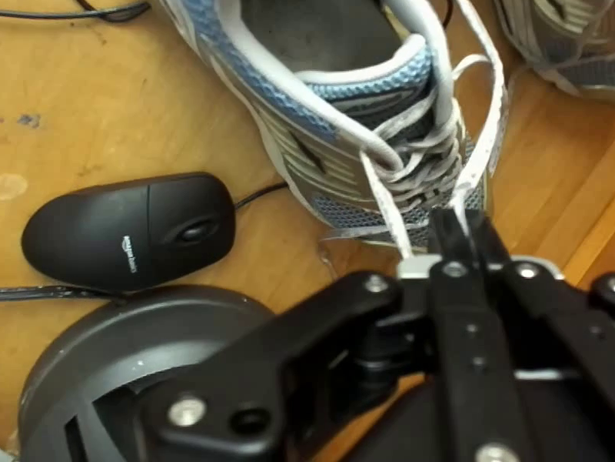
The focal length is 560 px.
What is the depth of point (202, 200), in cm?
30.0
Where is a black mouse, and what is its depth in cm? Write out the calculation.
Position in the image: (130, 231)
Endpoints: (120, 182), (138, 290)
Size in pixels = sqrt((138 - 120)^2 + (290 - 182)^2) = 109 px
Actual size ≈ 5.9 cm
Distance from the camera = focal length * actual size / size in pixels = 560 * 5.9 / 109 = 30.3 cm
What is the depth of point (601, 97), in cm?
35.7
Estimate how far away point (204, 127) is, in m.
0.306
